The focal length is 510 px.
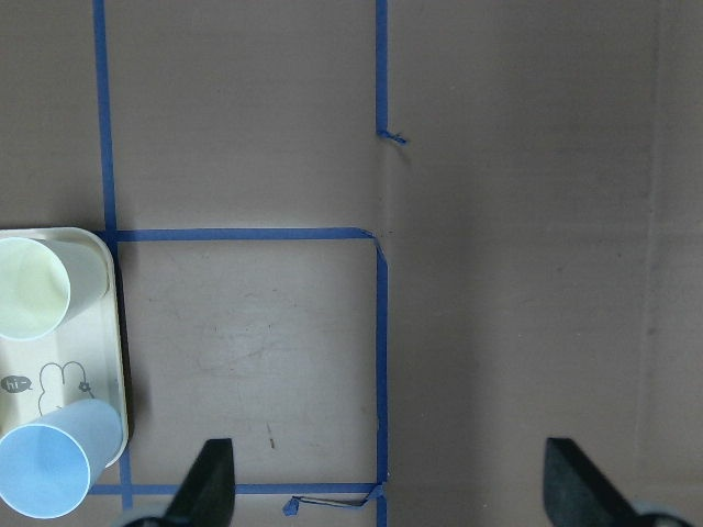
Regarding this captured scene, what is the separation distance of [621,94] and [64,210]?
0.497 meters

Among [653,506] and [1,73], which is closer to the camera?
[1,73]

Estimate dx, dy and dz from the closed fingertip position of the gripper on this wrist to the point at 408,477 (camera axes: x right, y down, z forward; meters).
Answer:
(0.038, 0.141, 0.317)

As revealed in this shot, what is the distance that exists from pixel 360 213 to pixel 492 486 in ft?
0.932

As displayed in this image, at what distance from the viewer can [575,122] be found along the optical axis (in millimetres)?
440

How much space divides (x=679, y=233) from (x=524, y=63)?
0.670 ft

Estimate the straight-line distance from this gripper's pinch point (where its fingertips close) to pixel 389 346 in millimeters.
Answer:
304

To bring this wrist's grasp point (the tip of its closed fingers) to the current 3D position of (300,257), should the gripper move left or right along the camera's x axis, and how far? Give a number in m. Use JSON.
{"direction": "left", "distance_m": 0.060}

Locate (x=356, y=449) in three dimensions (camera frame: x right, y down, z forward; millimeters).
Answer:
(2, 171, 474)

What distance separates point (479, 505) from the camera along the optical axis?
18.90 inches

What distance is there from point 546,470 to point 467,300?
31.7 cm

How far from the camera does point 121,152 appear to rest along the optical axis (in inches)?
17.47

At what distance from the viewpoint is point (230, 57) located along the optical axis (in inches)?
17.08

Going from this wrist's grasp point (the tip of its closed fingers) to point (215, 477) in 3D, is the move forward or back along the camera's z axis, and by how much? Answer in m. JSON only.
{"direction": "back", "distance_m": 0.035}

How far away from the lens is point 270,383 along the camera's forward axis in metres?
0.467

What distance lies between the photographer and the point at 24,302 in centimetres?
45.2

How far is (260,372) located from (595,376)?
0.306 m

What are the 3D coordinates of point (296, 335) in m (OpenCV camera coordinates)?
(-0.053, 0.063, 0.462)

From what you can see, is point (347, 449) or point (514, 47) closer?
point (514, 47)

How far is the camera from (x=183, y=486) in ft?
0.388

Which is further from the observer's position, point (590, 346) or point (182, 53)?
point (590, 346)

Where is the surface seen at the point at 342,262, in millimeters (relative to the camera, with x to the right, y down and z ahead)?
(-11, -2, 454)

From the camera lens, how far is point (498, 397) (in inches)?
18.43

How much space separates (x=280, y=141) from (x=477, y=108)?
0.172m

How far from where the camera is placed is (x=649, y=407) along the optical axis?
0.470m
